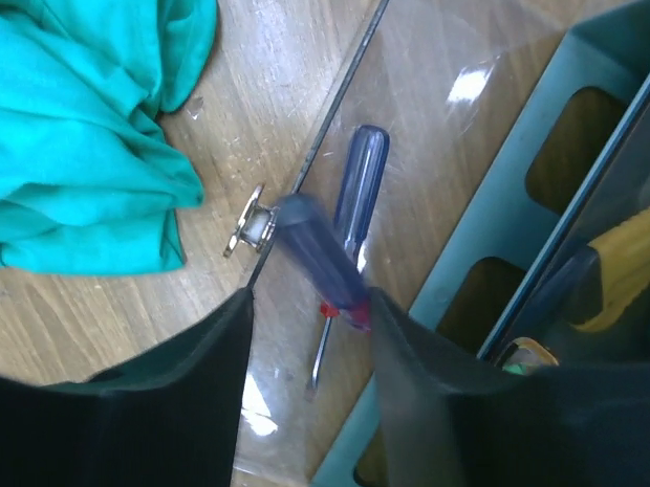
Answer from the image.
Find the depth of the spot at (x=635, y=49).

201 mm

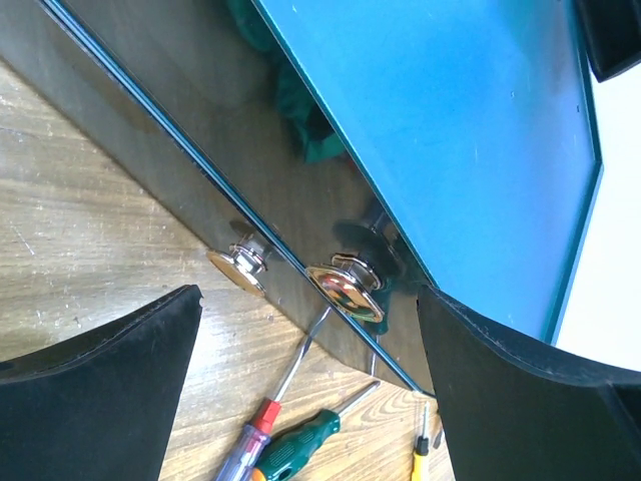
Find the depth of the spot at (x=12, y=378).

66 mm

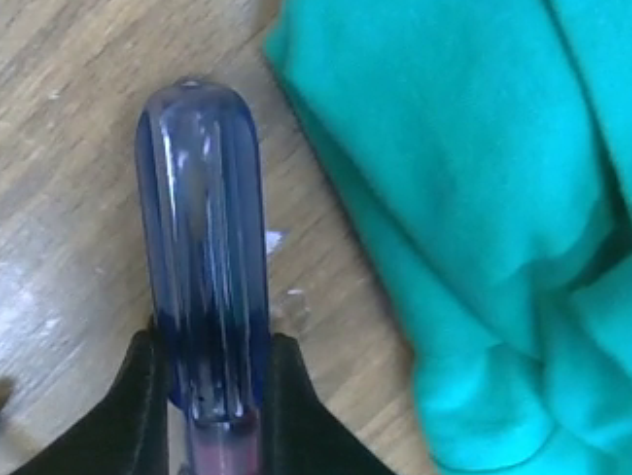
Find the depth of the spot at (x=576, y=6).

105 mm

